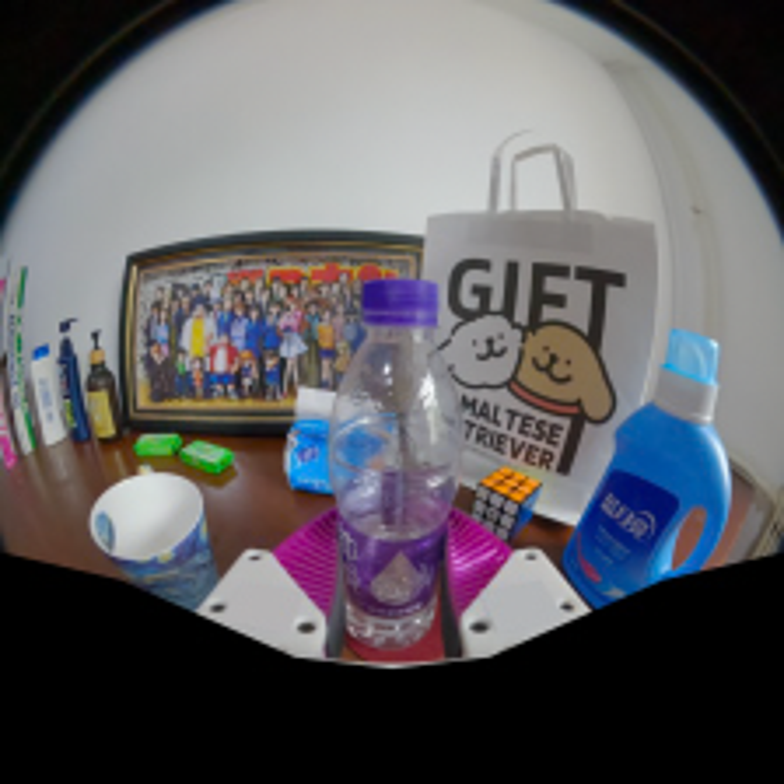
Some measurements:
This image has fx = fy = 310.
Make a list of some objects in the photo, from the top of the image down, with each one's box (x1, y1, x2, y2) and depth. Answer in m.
white gift bag: [424, 144, 658, 525], 0.280 m
framed group photo: [119, 231, 424, 434], 0.448 m
blue white packet: [284, 420, 332, 494], 0.348 m
green small packet: [133, 434, 182, 458], 0.361 m
green small packet: [178, 441, 234, 472], 0.358 m
rubik's cube: [472, 469, 542, 539], 0.266 m

